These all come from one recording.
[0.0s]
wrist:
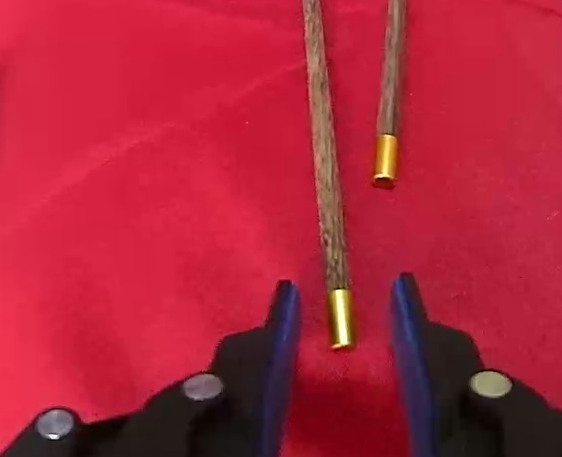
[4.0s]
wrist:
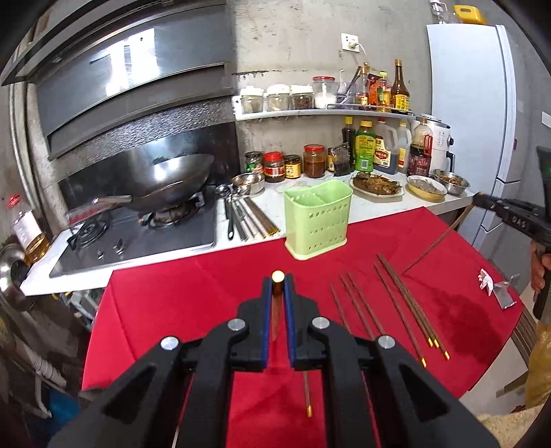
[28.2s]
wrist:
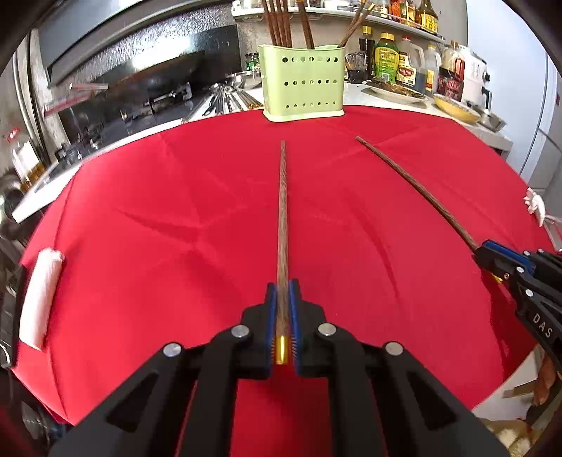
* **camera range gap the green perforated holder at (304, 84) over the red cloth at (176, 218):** 97mm
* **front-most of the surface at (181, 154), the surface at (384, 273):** the surface at (384, 273)
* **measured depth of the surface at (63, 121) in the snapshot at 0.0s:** 186mm
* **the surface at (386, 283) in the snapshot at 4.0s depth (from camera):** 385mm
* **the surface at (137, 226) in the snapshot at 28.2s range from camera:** 188mm
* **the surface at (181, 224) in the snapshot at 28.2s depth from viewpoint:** 185mm
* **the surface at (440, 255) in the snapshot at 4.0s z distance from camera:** 428mm
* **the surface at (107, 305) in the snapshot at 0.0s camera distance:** 147mm
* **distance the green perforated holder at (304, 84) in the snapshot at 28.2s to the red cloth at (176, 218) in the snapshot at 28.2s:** 284mm
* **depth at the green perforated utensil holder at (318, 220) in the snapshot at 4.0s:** 428mm
